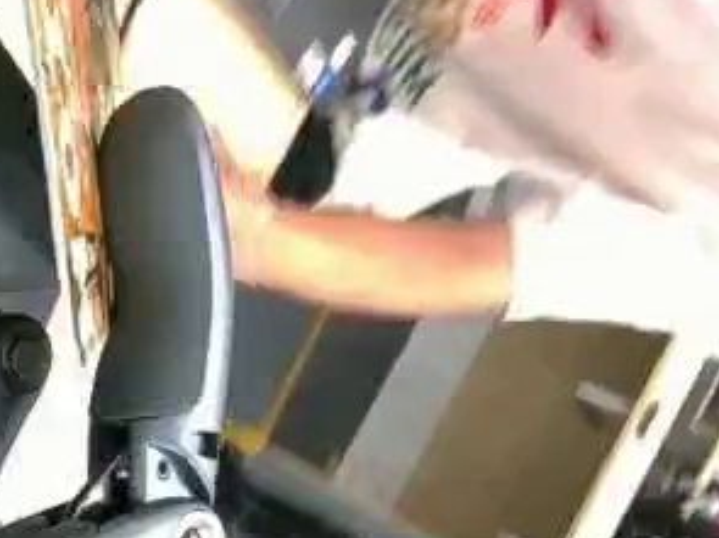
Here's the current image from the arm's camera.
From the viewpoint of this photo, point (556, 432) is 2.73 m away.
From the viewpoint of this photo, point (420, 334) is 3.11 m away.
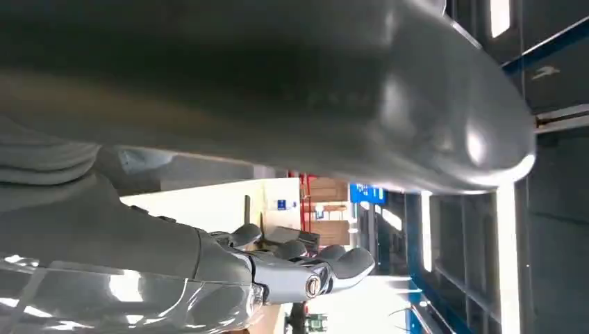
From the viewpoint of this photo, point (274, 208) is 1.47 m away.
